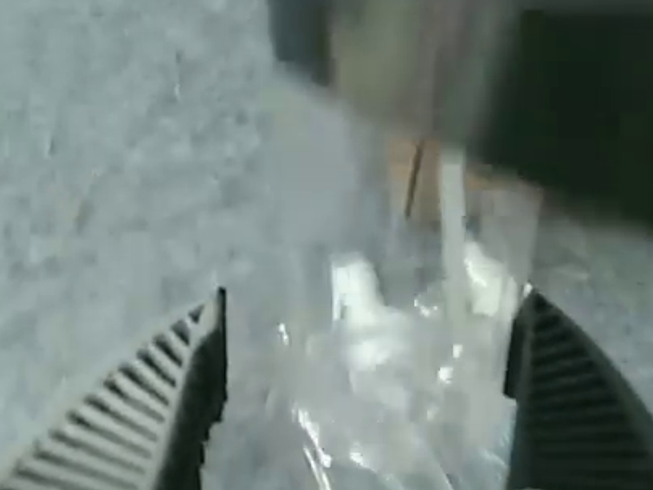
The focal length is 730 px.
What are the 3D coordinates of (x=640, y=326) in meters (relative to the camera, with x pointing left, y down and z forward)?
(-0.104, 0.027, 0.246)

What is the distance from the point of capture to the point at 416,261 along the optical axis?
10.58 inches

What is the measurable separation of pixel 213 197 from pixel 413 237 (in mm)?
80

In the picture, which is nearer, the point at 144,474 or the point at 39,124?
the point at 144,474

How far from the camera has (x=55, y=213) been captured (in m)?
0.284

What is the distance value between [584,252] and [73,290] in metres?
0.184

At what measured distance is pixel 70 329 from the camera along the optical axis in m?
0.257

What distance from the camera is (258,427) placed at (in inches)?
9.34

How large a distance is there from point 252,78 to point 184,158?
6.6 cm

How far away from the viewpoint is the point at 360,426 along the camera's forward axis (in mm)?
235

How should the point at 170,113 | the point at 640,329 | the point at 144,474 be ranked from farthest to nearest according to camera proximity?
1. the point at 170,113
2. the point at 640,329
3. the point at 144,474

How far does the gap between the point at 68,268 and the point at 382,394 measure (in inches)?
4.92

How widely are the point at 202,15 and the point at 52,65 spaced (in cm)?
8.2

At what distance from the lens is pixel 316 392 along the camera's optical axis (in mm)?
241

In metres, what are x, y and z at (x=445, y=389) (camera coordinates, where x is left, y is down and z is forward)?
(-0.038, 0.046, 0.239)

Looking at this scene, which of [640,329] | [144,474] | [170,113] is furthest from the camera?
[170,113]

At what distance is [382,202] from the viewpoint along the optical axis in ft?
0.934

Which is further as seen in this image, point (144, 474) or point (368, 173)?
point (368, 173)

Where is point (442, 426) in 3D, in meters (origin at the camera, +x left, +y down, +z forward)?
(-0.036, 0.057, 0.234)

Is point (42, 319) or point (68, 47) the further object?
point (68, 47)

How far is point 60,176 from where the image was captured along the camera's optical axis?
0.964ft

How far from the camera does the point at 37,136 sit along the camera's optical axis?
306 millimetres

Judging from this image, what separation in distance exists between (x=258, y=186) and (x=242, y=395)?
8.7cm
